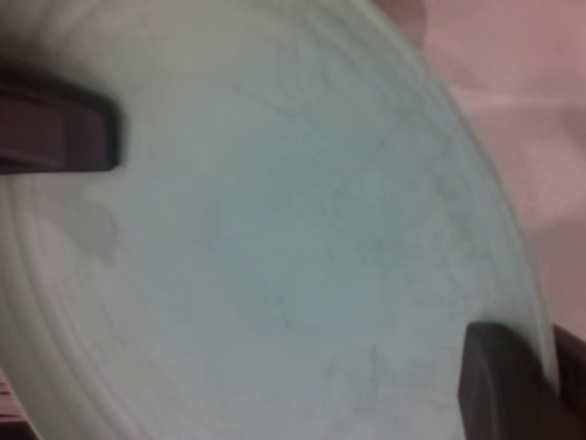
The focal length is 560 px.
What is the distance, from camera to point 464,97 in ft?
0.834

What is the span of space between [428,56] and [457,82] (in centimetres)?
2.5

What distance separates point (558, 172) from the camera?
8.44 inches

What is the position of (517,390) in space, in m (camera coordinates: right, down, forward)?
(0.039, 0.028, 0.095)

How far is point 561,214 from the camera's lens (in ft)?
0.691

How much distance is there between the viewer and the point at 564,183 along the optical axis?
8.34 inches

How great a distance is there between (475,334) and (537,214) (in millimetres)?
121

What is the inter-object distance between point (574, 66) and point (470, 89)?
0.045m

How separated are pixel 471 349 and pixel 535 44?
6.66 inches

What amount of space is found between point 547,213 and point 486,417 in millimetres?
147

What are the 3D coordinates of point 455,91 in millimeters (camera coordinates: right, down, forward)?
(77, -62, 258)

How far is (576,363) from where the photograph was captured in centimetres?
10.8

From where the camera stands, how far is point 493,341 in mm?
112

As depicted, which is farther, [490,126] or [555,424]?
[490,126]

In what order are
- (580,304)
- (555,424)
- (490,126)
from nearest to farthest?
(555,424) → (580,304) → (490,126)

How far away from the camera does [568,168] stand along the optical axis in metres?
0.212

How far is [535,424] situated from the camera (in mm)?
85

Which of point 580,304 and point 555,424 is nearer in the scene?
point 555,424

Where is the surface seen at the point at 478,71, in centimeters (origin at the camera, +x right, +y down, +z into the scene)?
(8.5, -6.8, 25.1)

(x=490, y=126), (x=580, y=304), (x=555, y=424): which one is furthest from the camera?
(x=490, y=126)

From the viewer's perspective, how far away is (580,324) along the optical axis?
19.8cm
